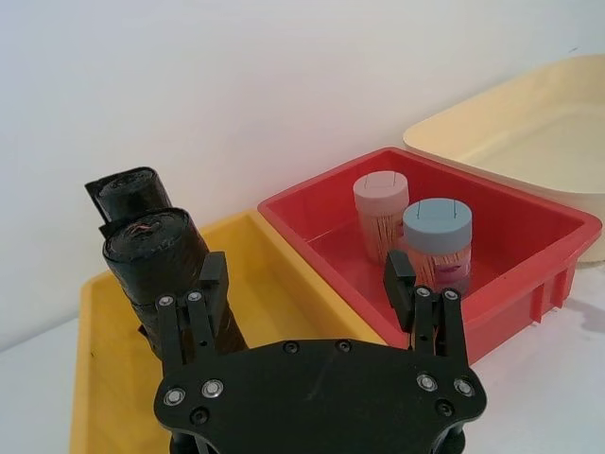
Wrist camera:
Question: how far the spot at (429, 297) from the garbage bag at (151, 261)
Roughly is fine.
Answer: 13 cm

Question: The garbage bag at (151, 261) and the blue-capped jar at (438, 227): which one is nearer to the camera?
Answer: the garbage bag

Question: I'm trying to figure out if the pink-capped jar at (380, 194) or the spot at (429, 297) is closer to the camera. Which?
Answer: the spot at (429, 297)

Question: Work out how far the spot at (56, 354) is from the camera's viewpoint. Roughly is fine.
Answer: 39 cm

